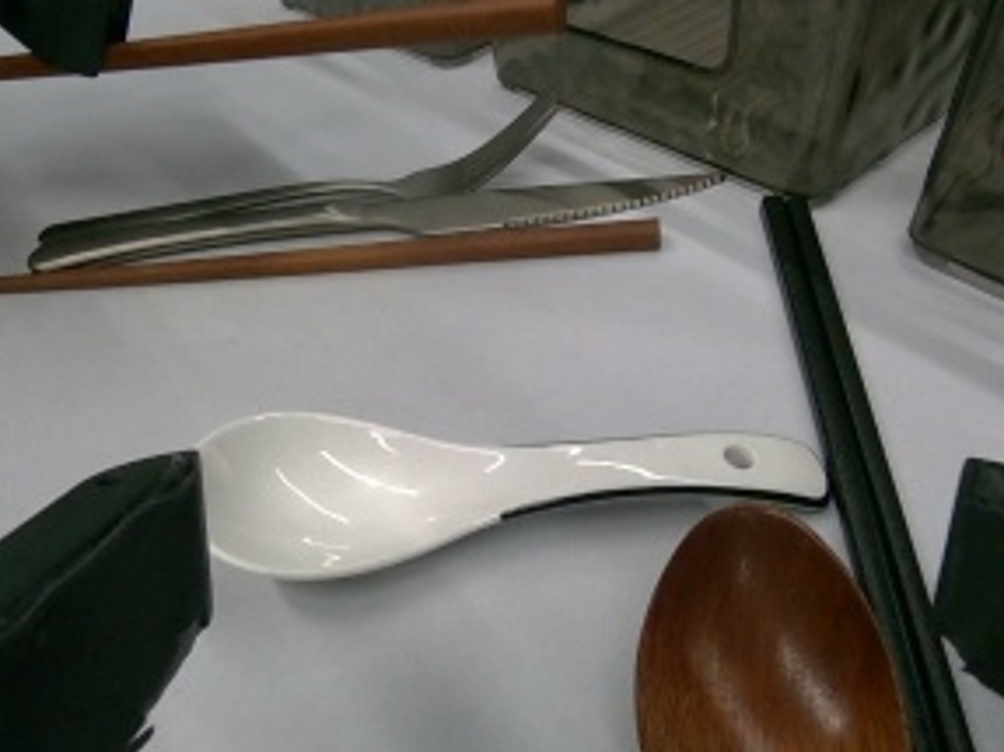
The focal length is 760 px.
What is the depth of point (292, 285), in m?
0.235
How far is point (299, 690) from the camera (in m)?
0.146
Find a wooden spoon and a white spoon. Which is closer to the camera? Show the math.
Wooden spoon: pixel (774, 739), depth ~ 12.2 cm
White spoon: pixel (341, 494), depth ~ 16.1 cm
Depths: 12.2 < 16.1
Answer: wooden spoon
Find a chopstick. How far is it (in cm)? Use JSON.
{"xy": [862, 501], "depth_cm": 15.2}
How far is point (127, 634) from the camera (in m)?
0.069
